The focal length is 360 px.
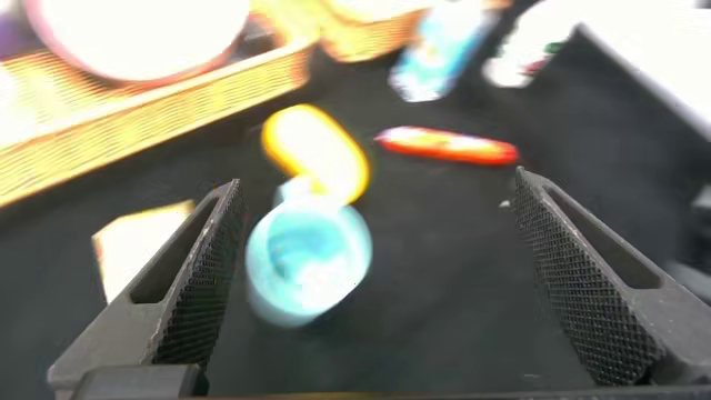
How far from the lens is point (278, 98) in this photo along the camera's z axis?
1.377 feet

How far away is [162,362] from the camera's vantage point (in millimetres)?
69

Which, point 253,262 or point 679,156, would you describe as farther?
point 679,156

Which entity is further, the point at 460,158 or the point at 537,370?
the point at 460,158

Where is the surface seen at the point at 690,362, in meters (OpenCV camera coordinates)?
(0.059, 0.028, 0.061)

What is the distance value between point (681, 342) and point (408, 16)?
0.501 m

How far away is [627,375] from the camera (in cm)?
7.2

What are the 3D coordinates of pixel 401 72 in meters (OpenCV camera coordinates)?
(0.072, -0.170, 0.486)

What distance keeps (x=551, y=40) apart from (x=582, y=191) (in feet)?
0.686

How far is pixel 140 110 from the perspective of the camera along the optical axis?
0.310m

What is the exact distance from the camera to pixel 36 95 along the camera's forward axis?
340 mm

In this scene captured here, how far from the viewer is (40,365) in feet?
0.798

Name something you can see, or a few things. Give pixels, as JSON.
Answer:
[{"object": "mug", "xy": [306, 261]}]

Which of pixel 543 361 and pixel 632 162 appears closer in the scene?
pixel 543 361

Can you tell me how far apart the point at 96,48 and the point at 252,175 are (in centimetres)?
17.5

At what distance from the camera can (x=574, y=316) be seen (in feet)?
0.292

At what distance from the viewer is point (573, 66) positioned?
618 millimetres

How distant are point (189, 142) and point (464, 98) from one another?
367 millimetres
